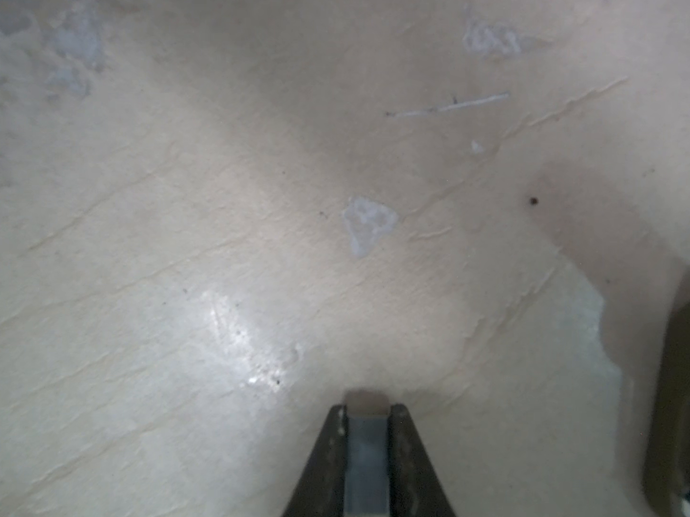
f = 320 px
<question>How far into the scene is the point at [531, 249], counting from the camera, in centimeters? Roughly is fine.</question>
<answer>10 centimeters</answer>
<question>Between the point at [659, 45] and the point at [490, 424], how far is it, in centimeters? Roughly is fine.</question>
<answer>13 centimeters</answer>
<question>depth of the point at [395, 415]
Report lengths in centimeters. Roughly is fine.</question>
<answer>9 centimeters</answer>
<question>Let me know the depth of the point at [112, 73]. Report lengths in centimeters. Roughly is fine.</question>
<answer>11 centimeters</answer>
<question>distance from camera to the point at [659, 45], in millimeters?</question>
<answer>95 millimeters</answer>
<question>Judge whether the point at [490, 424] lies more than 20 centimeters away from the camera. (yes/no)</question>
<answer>No</answer>
